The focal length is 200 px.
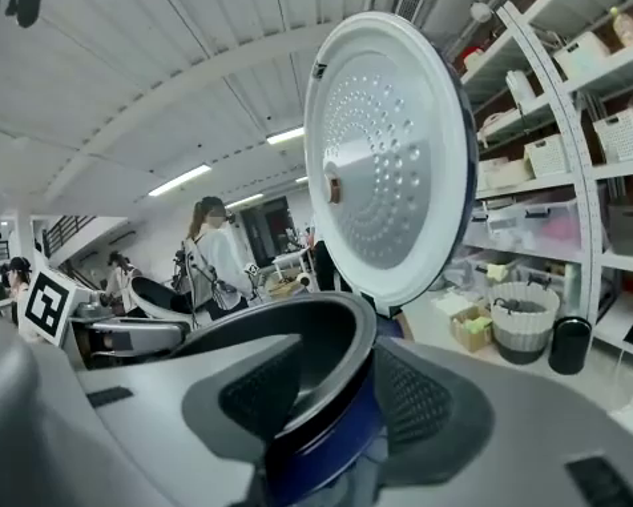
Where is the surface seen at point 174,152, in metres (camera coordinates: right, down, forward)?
(-2.212, -1.505, 2.554)

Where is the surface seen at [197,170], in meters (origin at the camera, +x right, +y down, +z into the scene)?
(-1.795, -1.196, 2.643)

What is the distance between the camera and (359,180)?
193 millimetres

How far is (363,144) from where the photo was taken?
0.167 m

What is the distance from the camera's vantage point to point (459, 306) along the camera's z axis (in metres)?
1.390

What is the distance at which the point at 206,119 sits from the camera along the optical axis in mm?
2110

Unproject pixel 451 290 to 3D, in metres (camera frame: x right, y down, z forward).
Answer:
(1.322, 0.388, 1.724)

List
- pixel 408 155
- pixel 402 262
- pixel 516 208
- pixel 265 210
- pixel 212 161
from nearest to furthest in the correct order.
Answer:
pixel 408 155
pixel 402 262
pixel 516 208
pixel 212 161
pixel 265 210

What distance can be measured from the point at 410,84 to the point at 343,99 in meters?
0.102

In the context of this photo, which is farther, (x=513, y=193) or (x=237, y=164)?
(x=237, y=164)

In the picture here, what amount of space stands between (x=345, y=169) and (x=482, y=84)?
1784 mm

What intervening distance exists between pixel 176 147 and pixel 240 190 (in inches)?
103.68

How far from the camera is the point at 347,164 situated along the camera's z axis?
206 mm

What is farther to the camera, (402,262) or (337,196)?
(337,196)

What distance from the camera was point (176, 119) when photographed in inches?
73.86

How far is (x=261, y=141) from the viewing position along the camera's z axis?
3182 mm

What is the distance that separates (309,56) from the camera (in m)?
1.537

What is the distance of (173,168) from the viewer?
299.5cm

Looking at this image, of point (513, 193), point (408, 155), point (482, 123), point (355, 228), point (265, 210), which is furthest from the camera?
point (265, 210)

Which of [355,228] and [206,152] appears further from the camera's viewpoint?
[206,152]

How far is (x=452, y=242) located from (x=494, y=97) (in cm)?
224.4

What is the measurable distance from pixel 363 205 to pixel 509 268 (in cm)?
157.4

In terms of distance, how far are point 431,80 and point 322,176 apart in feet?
0.710
